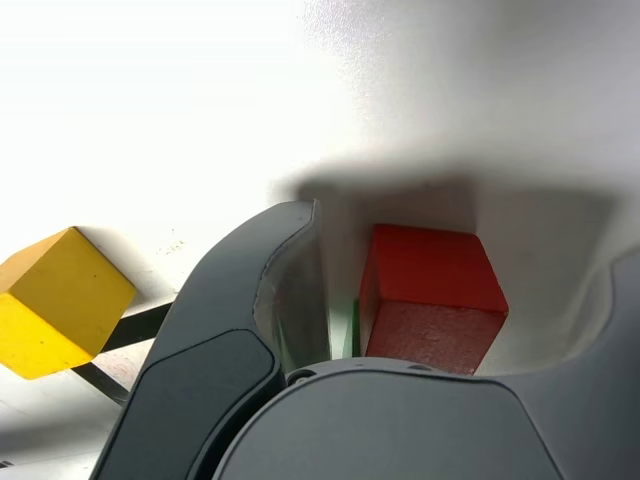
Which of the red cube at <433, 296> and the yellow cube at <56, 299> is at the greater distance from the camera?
the yellow cube
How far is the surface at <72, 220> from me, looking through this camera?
160 mm
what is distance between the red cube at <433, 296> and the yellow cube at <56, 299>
135 mm
